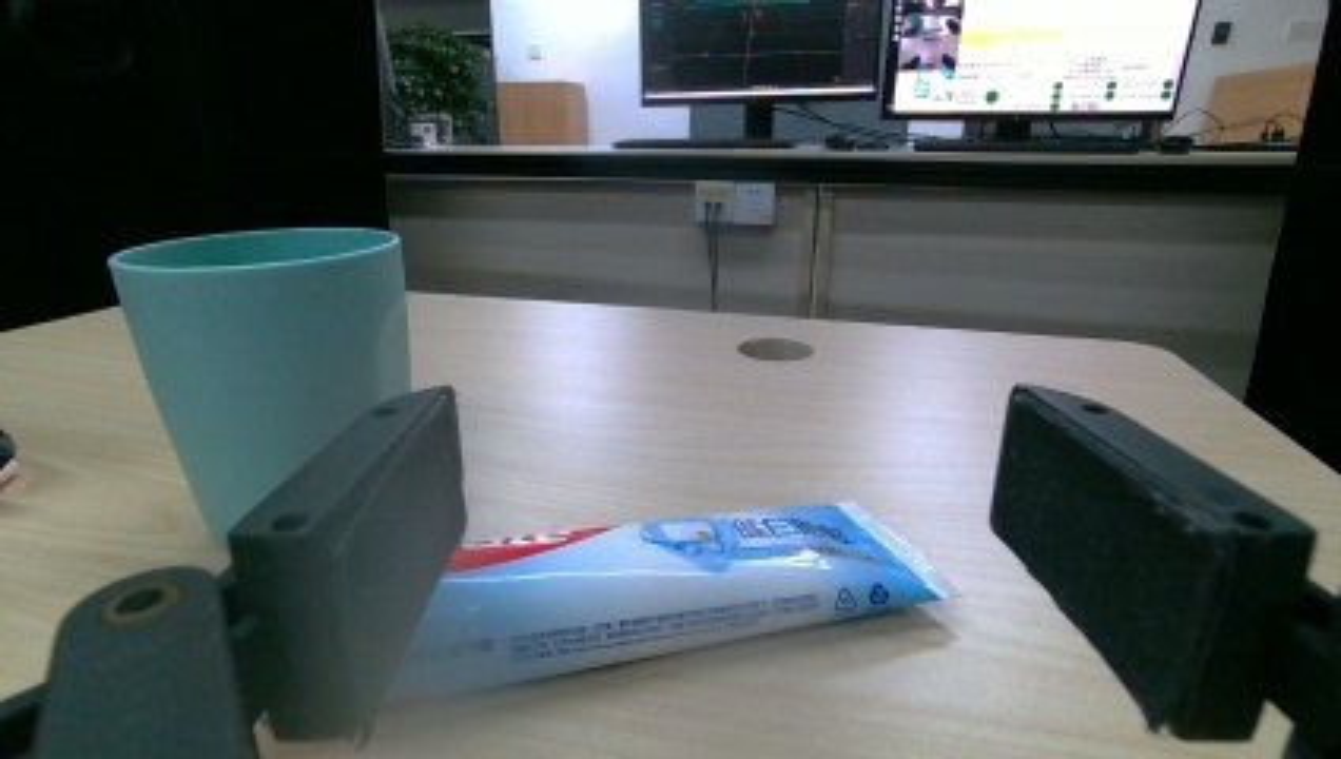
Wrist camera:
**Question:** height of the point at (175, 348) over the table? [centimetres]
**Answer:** About 7.7 cm

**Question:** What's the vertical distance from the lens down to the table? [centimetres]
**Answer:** About 13.6 cm

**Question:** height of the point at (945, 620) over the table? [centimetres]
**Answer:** About 0.0 cm

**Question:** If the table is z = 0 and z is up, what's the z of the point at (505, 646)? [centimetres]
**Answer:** About 1.8 cm

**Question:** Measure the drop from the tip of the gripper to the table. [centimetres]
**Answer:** About 9.2 cm

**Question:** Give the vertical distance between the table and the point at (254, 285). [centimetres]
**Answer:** About 9.5 cm

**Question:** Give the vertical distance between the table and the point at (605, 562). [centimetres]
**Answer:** About 2.7 cm

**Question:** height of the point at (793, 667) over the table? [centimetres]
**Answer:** About 0.0 cm

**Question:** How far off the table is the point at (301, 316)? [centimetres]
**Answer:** About 8.5 cm

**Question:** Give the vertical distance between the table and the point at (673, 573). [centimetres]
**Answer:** About 2.4 cm

